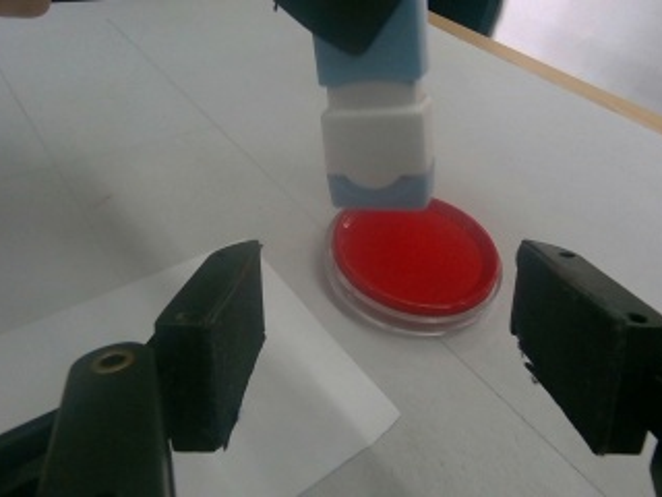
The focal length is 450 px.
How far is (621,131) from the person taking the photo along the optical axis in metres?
0.336

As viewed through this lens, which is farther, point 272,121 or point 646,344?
point 272,121

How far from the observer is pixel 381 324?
0.602ft

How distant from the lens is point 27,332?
0.168m

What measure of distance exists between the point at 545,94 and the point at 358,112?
357mm

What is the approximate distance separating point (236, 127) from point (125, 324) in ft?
0.504

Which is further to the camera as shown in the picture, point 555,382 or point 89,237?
point 89,237

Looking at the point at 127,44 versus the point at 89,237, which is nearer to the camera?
the point at 89,237

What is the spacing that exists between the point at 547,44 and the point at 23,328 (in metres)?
1.780

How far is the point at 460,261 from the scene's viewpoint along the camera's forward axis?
0.645 feet

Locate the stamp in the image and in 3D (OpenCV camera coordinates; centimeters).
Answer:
(377, 114), at (0.8, -2.4, 7.9)

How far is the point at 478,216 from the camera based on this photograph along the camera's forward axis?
0.243 metres

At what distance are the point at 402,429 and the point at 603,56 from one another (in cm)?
169.1

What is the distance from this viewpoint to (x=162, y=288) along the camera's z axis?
0.614 ft

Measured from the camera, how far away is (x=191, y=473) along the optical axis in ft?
0.452

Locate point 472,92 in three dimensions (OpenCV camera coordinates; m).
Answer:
(0.116, -0.127, 0.360)

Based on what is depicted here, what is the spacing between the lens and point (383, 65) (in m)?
0.075

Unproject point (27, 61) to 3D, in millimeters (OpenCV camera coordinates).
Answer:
(-210, -130, 319)
